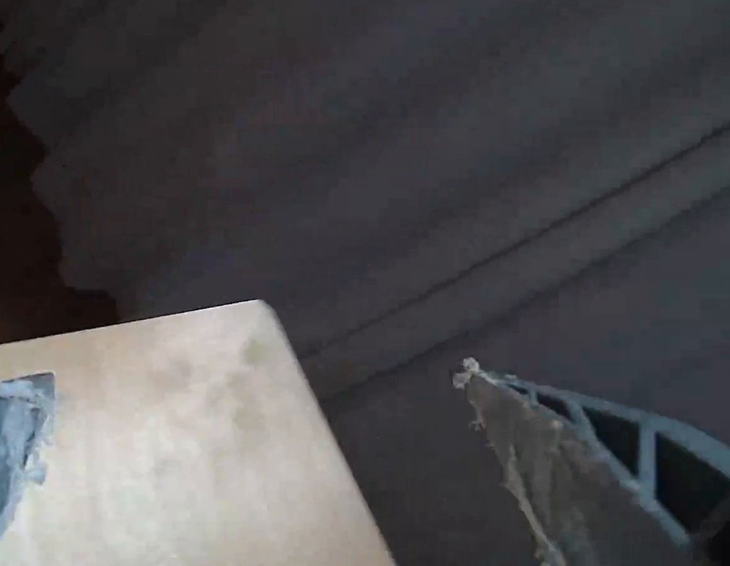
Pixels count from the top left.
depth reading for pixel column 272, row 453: 44.4 centimeters
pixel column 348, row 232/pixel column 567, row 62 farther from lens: pixel column 348, row 232
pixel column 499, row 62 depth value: 97.8 centimeters
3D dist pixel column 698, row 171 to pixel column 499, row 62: 33.8 centimeters
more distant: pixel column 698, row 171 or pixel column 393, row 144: pixel column 393, row 144
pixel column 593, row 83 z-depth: 93.2 centimeters
